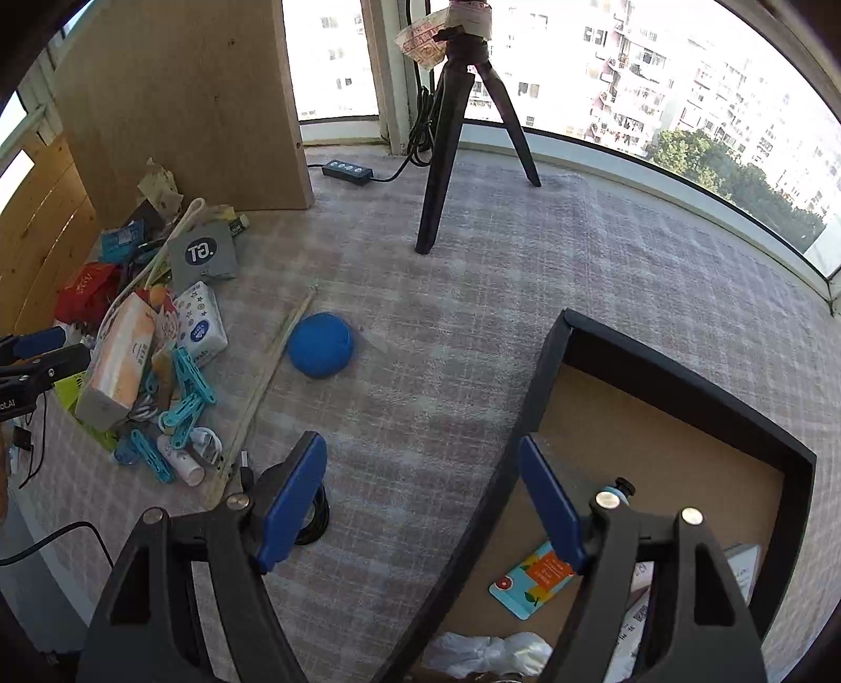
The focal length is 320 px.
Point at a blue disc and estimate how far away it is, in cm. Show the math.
Location: (321, 344)
Endpoints: (306, 375), (336, 315)
Size in pixels = √((336 - 306)² + (375 - 315)²) = 67 px
Actual size ≈ 5.0 cm
Depth = focal length · actual size / size in pixels = 320 · 5.0 / 67 = 23.9 cm
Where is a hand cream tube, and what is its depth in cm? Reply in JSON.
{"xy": [531, 583], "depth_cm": 15.7}
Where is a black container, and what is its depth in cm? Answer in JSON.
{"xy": [684, 389], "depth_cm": 17.0}
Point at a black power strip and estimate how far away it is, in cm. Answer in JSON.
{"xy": [347, 171], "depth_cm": 31.4}
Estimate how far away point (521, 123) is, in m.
0.318
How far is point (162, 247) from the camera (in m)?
0.273
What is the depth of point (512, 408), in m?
0.215
